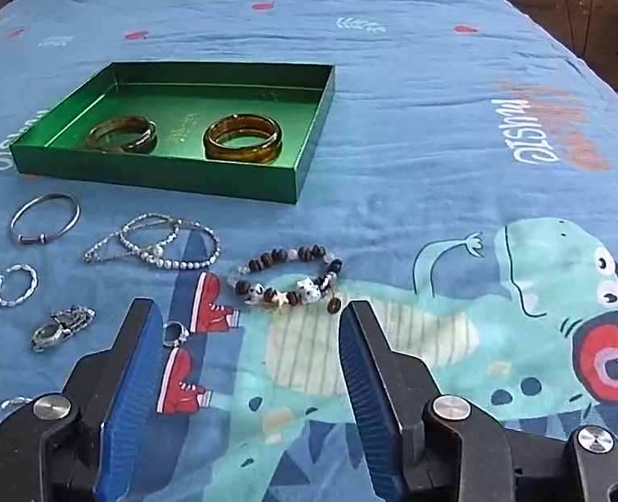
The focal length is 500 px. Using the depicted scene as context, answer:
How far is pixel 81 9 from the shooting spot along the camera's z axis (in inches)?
39.20

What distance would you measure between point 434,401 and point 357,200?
33.9 cm

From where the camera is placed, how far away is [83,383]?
0.084 m

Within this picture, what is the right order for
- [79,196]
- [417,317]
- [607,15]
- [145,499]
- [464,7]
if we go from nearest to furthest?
1. [145,499]
2. [417,317]
3. [79,196]
4. [464,7]
5. [607,15]

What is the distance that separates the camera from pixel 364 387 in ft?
0.318

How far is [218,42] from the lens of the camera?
28.80 inches

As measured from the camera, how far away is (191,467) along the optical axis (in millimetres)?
256

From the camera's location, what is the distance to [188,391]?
0.948 ft

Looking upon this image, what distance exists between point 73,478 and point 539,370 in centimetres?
29.0

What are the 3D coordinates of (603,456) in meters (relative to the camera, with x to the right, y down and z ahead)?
(0.050, 0.036, 0.069)

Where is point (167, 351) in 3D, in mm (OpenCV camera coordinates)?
(-90, 67, 312)

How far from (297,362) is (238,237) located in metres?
0.121

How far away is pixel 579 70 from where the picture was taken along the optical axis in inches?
25.31

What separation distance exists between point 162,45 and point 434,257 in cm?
59.6

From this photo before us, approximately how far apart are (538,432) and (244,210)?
278 mm

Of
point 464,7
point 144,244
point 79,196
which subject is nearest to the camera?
point 144,244

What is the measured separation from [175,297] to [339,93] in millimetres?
341

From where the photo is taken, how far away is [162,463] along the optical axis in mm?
256

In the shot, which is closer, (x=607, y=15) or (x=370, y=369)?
(x=370, y=369)

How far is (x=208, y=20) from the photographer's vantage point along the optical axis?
2.669 feet

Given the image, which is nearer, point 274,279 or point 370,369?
point 370,369

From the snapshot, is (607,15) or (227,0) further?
(607,15)

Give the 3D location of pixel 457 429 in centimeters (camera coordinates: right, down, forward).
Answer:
(2.5, 3.0, 7.8)
